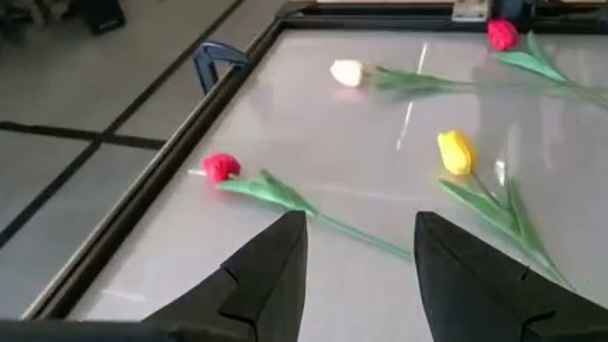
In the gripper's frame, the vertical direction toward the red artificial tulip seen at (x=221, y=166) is down.
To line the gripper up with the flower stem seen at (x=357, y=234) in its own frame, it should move 1.9 cm right and 15.5 cm down.
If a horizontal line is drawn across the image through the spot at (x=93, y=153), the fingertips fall below it.
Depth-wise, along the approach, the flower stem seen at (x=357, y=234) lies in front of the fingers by 27.2 cm.
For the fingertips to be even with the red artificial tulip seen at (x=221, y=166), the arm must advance 34.6 cm.
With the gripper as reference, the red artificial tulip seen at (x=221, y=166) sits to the left.
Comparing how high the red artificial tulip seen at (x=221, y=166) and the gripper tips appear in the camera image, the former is higher.
